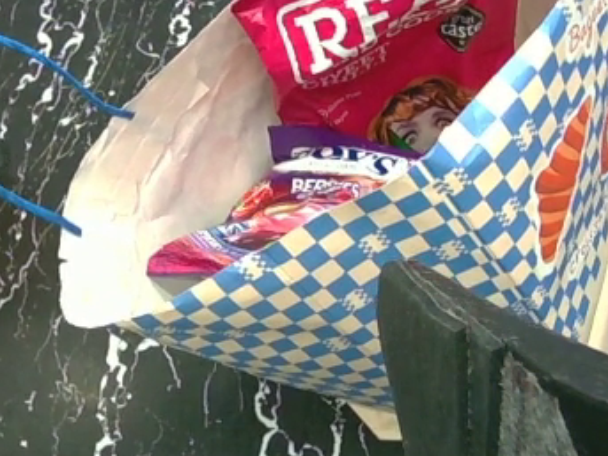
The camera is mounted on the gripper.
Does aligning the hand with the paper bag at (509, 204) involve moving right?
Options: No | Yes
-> Yes
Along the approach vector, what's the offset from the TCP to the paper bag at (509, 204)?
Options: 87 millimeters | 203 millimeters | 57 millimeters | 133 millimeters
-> 87 millimeters
